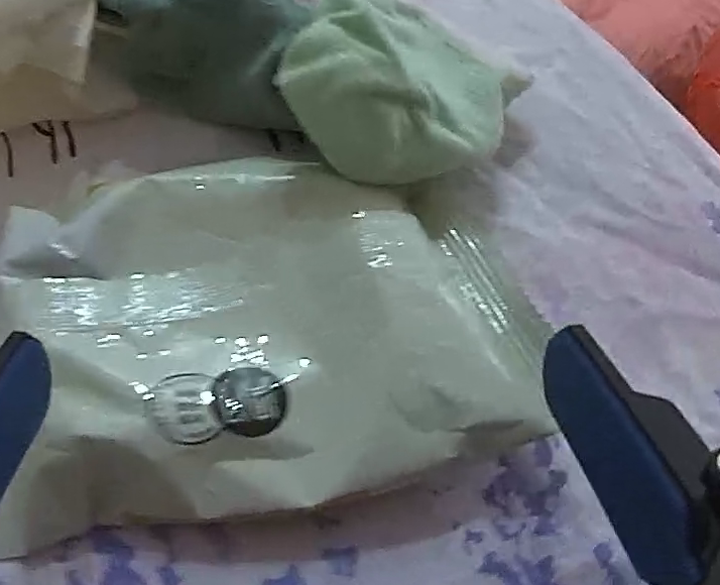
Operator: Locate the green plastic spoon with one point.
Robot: The camera can't see the green plastic spoon from here.
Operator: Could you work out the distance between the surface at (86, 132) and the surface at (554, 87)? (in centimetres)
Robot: 16.6 cm
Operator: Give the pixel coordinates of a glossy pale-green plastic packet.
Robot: (263, 321)
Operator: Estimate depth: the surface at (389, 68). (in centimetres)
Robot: 14.9 cm
